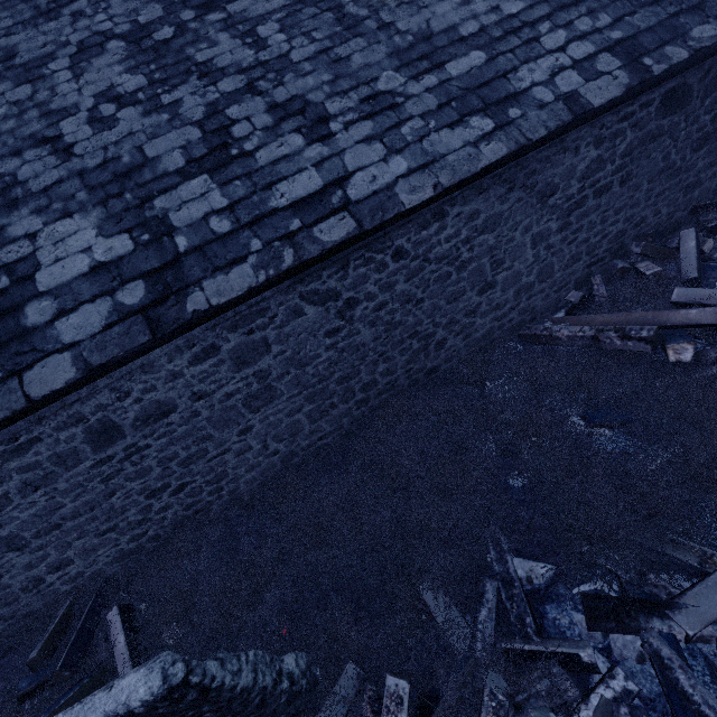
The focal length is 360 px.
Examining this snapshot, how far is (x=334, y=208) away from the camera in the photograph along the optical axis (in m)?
3.84

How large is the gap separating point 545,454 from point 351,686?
2.85 meters

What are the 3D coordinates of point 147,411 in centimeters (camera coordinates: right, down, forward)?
(-233, 59, 396)

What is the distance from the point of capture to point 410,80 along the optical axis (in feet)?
14.1

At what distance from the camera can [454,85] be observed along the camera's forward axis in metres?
4.28

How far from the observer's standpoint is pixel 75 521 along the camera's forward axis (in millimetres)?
4207

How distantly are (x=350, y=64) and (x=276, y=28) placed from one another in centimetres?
107

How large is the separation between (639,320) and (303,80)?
5145mm

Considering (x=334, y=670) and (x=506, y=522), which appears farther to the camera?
(x=506, y=522)

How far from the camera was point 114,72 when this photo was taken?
423 centimetres

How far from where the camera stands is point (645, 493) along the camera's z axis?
335 cm

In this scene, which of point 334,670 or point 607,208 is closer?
point 334,670

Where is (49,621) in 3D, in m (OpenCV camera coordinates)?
(-3.85, 3.27, 4.47)

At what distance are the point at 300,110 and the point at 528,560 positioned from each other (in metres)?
5.36

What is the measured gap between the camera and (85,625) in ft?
13.4

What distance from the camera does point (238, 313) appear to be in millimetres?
3887

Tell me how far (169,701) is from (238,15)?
6.82 m

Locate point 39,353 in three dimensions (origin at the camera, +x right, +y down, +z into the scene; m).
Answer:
(-3.03, -0.05, 3.40)

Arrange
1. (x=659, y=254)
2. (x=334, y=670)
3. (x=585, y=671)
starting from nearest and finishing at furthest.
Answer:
1. (x=585, y=671)
2. (x=334, y=670)
3. (x=659, y=254)

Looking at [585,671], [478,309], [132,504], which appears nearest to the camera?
[585,671]

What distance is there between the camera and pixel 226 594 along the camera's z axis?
3.81m

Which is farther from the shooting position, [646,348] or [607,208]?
[607,208]

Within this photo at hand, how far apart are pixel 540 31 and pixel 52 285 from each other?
6.40 meters
